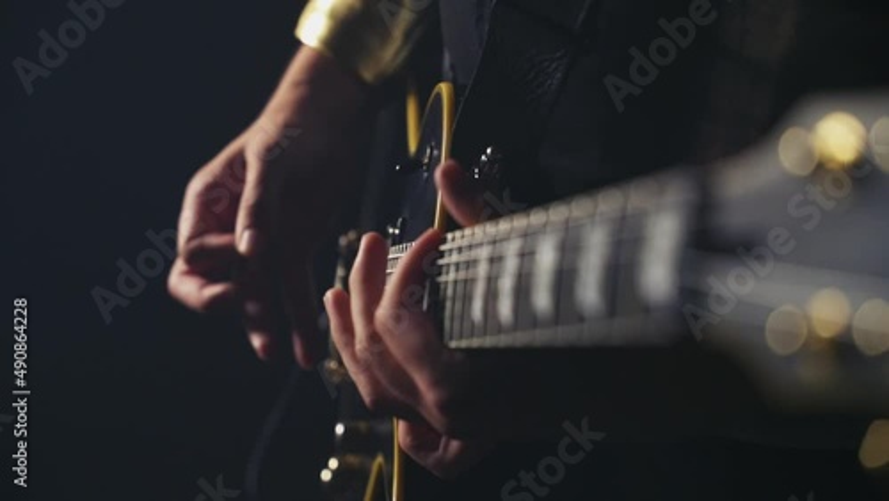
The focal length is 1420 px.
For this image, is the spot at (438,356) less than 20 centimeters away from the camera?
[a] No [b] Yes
a
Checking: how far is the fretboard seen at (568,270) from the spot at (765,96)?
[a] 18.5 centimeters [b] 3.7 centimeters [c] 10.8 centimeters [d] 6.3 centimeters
c
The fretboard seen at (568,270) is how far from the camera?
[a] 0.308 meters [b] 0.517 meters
b
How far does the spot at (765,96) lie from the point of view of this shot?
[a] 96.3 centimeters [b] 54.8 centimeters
b
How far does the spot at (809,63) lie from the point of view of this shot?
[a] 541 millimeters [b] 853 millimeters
a
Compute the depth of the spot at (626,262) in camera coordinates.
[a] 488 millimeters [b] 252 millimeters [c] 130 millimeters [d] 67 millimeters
a
